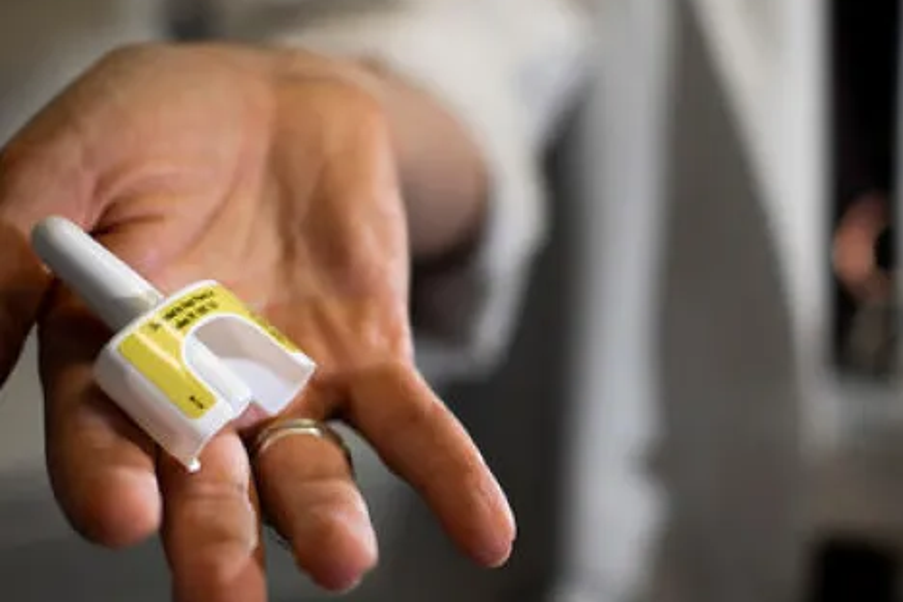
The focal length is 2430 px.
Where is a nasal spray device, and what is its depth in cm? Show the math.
Pixel: (174, 346)
Endpoints: (33, 242), (273, 415)
Size in the image = √((273 - 33)² + (415 - 242)²) = 296 px
Actual size ≈ 5.0 cm
Distance = focal length · actual size / size in the image = 2430 · 5.0 / 296 = 41.0 cm
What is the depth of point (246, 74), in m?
0.489
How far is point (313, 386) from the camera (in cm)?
42.2
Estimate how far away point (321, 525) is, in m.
0.399
